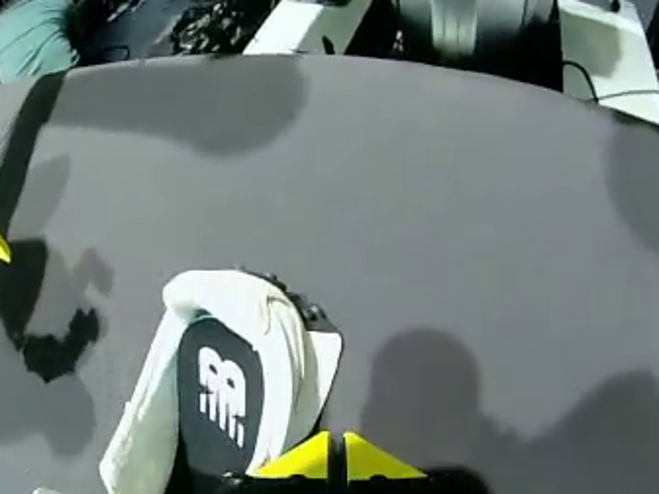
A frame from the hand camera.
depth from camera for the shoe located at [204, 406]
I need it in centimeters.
22.4 cm
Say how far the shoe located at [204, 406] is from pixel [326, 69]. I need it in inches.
13.0 in
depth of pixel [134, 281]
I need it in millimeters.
336 mm
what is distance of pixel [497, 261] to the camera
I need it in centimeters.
27.9 cm
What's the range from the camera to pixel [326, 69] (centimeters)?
39.6 cm
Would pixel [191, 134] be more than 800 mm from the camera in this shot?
No
